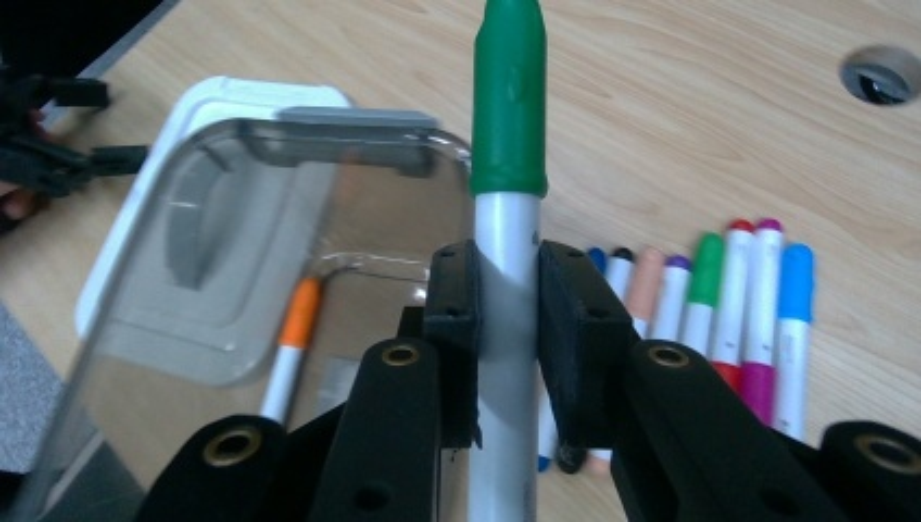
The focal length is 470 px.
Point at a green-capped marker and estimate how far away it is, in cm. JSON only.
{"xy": [509, 59], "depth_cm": 9.7}
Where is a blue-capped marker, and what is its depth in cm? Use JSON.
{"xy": [798, 264], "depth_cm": 26.8}
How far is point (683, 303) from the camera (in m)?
0.276
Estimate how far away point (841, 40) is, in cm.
32.5
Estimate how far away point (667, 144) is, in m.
0.323
